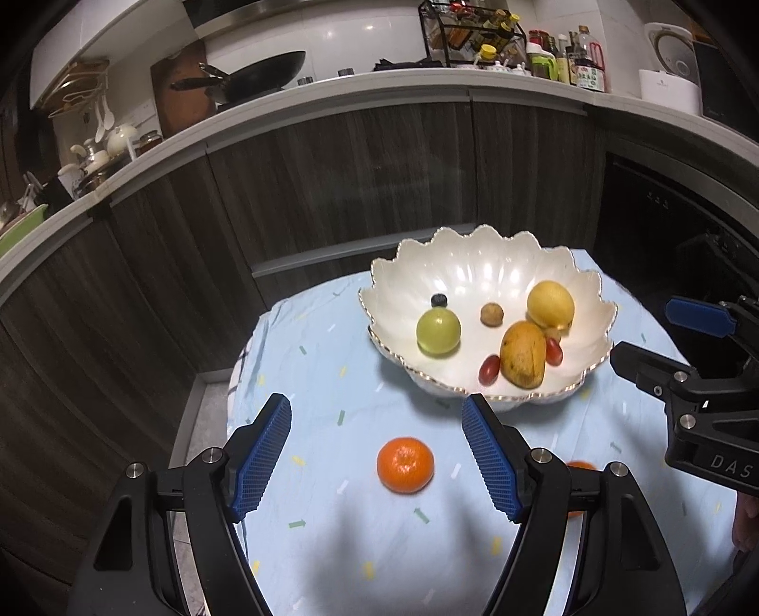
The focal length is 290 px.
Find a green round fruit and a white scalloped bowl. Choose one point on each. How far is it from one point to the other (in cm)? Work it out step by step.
Green round fruit: pixel (439, 328), depth: about 28.7 cm
White scalloped bowl: pixel (478, 268), depth: about 38.9 cm
Offset across the image: about 11.6 cm
Depth offset = 38.9 - 28.7 = 10.2 cm
Total distance = sqrt(offset across the image^2 + depth offset^2) = sqrt(11.6^2 + 10.2^2) = 15.4 cm
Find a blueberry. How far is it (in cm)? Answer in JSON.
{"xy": [439, 296], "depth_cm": 36.4}
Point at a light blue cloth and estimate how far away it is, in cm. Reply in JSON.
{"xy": [373, 550], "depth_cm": 17.1}
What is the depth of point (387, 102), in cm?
46.9
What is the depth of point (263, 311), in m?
0.77
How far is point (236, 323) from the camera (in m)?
0.79
